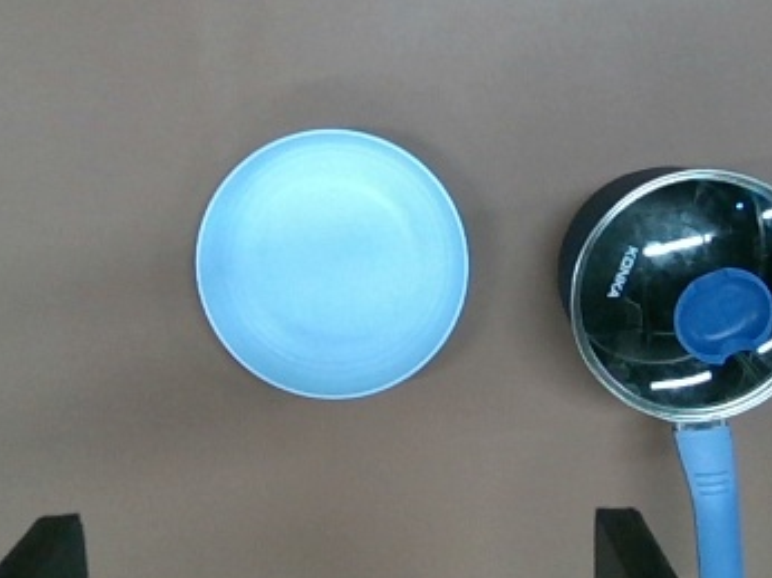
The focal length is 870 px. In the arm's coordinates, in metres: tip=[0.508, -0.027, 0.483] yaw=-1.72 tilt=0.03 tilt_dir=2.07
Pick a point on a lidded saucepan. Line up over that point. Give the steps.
Lidded saucepan: at (692, 295)
Spot straight below the gripper: (395, 204)
Error right in the picture ≈ 0.191 m
Error up in the picture ≈ -0.048 m
Picture right, in the arm's axes = (cos(yaw), sin(yaw)) = (cos(-1.72), sin(-1.72)) = (-0.149, -0.989)
Picture up, in the arm's axes = (-sin(yaw), cos(yaw)) = (0.989, -0.149)
Move = error right × picture right + error up × picture up = 0.191 × (-0.149, -0.989) + (-0.048) × (0.989, -0.149) = (-0.076, -0.182) m
Goal = tip + move = (0.508, -0.027) + (-0.076, -0.182) = (0.432, -0.209) m
Length of the move = √((-0.076)² + (-0.182)²) = 0.197 m
Lined up already (within 0.02 m)? 0.197 ≥ 0.02, so no
